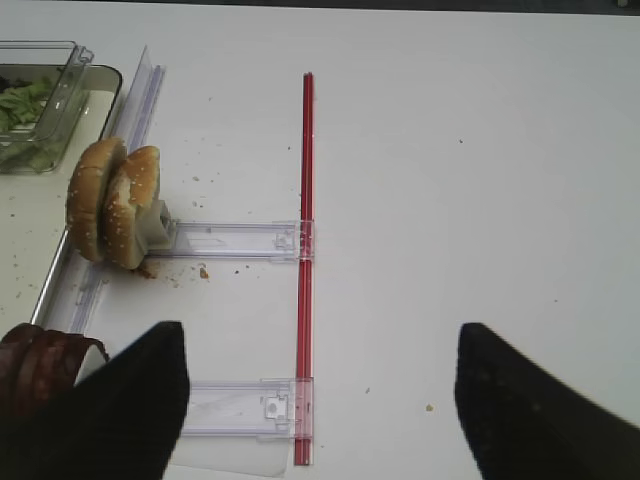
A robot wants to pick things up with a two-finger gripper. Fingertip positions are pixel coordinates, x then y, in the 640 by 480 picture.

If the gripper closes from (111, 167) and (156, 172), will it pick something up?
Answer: No

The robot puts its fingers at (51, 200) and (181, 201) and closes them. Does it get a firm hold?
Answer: Yes

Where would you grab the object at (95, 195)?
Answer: [[50, 209], [179, 178]]

